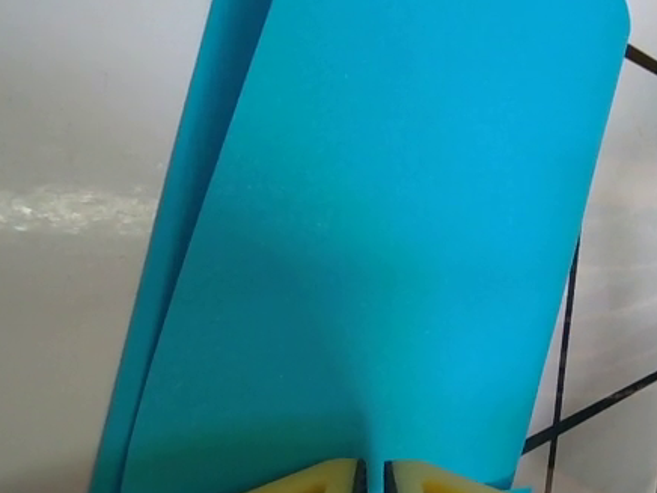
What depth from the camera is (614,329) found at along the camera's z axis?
0.17 meters

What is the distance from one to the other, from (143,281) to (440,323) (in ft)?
0.19

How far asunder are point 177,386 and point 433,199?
0.05 metres

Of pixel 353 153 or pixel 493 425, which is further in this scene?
pixel 493 425

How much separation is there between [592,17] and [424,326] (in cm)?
7.8

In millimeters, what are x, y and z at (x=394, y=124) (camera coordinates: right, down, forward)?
(11, -19, 95)

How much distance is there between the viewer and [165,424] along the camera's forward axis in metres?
0.07

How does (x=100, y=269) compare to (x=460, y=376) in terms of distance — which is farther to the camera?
(x=460, y=376)

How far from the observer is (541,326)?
13.6 centimetres

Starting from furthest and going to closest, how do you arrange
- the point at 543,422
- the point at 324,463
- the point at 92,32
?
the point at 543,422 > the point at 324,463 > the point at 92,32

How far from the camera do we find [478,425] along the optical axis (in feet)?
0.40

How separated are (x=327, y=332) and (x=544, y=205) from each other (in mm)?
65

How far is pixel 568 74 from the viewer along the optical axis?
124 mm

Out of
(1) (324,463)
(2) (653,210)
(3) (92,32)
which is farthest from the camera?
(2) (653,210)

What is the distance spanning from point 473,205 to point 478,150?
1.0 centimetres

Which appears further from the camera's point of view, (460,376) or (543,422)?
(543,422)

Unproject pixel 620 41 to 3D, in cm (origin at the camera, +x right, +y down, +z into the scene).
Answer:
(6.8, -4.8, 13.6)

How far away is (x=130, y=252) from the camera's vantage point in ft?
0.23

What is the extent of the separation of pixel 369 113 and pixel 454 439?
67 millimetres

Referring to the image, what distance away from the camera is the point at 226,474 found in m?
0.08

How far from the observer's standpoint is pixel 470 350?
0.12 metres

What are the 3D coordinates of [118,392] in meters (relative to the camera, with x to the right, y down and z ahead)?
(-0.024, 0.017, 0.069)

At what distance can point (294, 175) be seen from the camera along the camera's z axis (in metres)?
0.08
